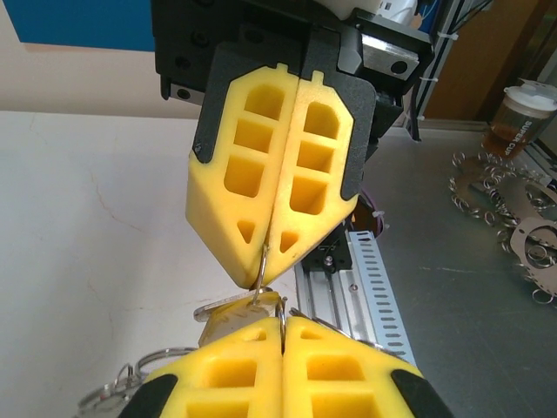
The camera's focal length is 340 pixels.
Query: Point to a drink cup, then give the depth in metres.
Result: [521, 117], 0.657 m
